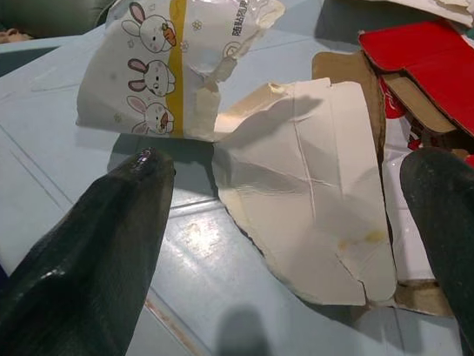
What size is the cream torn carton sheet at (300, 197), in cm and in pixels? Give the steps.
Physical size ≈ 9.0 cm
Endpoints: (282, 83), (317, 304)
Size in pixels = √((317 - 282)² + (304 - 83)²) = 224 px
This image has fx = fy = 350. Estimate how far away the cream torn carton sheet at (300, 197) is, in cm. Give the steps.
Distance from the camera = focal length × physical size / size in pixels = 350 × 9.0 / 224 = 14.1 cm
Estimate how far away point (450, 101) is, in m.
0.156
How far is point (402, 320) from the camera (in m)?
0.124
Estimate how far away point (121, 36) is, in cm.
14.7
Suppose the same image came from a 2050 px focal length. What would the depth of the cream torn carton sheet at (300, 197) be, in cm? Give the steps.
Distance from the camera = focal length × physical size / size in pixels = 2050 × 9.0 / 224 = 82.4 cm
